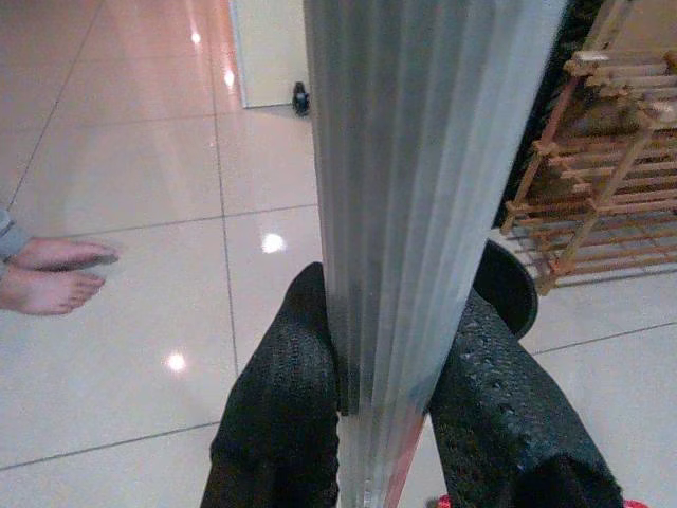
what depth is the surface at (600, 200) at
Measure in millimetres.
Roughly 825 millimetres.
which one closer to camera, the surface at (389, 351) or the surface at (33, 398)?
The surface at (389, 351).
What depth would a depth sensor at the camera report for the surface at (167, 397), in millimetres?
Roughly 830 millimetres.
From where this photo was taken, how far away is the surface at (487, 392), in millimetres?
Roughly 61 millimetres.
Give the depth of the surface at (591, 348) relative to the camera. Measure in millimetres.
Roughly 942 millimetres.
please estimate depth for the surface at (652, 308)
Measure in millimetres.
Roughly 1020 millimetres.
